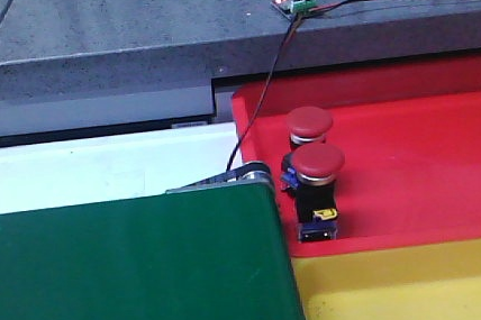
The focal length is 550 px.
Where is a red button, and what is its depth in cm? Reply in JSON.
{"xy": [317, 160], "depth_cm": 40.0}
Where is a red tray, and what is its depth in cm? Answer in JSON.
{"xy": [447, 139], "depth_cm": 52.6}
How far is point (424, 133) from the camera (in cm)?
53.7
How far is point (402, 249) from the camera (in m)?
0.390
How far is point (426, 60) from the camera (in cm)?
55.8
